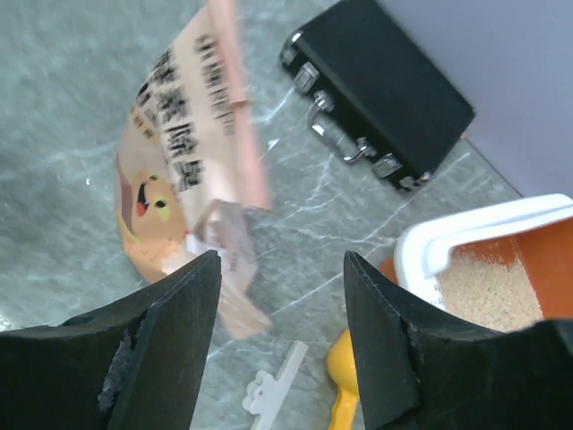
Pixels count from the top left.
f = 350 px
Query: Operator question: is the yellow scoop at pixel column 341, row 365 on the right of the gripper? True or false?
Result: True
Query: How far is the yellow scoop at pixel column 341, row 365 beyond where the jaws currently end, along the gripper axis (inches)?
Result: 2 in
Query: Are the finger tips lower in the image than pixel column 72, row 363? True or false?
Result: False
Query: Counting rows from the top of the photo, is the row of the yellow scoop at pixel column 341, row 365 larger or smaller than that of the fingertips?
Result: Larger
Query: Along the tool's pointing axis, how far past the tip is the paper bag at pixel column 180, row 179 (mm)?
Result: 112 mm
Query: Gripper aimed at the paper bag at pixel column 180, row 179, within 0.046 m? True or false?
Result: False
